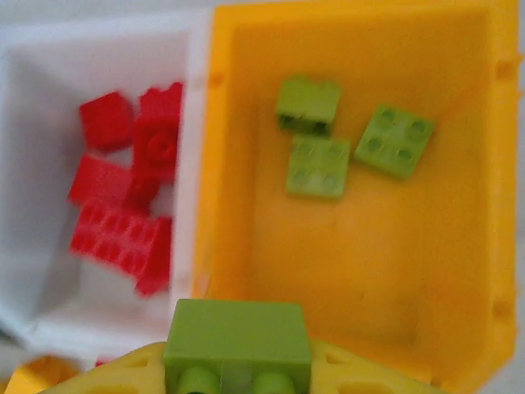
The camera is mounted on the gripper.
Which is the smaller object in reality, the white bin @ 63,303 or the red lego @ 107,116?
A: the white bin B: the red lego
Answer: B
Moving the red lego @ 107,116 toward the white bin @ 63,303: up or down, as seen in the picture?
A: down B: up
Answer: A
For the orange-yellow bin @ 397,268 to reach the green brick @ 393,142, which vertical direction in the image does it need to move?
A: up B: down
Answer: A
